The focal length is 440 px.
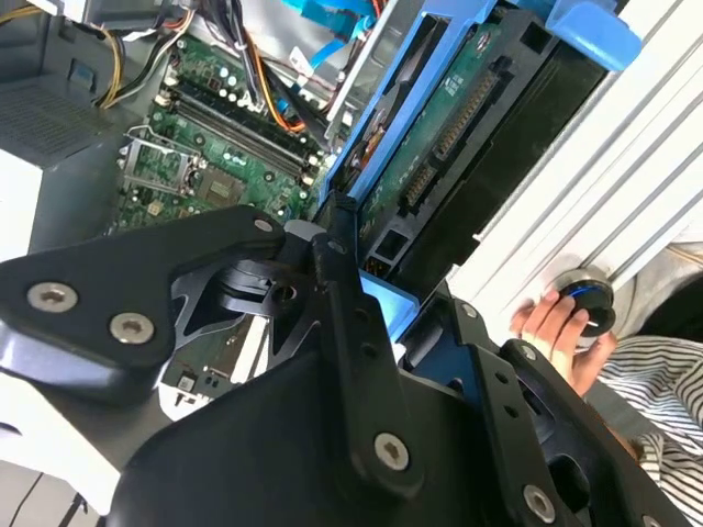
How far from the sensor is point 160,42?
14.79 inches

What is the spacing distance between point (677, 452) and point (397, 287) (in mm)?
776

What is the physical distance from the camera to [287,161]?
0.421 m

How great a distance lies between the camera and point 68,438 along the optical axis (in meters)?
0.063

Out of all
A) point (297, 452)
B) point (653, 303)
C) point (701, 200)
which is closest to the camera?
point (297, 452)

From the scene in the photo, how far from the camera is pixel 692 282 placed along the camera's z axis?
726 mm

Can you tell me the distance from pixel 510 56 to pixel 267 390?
0.304ft

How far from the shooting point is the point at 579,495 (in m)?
0.091

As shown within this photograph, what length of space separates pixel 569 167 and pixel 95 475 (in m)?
0.468

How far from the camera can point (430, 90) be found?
5.31 inches

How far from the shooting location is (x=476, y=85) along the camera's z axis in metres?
0.110

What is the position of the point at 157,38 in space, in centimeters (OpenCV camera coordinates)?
(-17.1, -19.7, 38.3)

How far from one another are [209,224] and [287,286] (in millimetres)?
24

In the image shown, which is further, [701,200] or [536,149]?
[701,200]

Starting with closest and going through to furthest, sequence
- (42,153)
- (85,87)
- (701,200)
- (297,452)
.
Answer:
(297,452), (42,153), (85,87), (701,200)

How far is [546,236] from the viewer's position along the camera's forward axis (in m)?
0.474

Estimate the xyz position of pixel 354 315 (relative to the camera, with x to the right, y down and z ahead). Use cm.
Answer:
(0.1, 1.2, 9.3)

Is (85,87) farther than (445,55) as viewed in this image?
Yes

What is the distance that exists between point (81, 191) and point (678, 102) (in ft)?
1.771

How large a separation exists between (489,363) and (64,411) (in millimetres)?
83

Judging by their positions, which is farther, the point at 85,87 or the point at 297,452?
the point at 85,87

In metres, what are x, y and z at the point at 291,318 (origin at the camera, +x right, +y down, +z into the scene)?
(-0.015, 0.015, 0.109)

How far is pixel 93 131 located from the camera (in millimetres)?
366
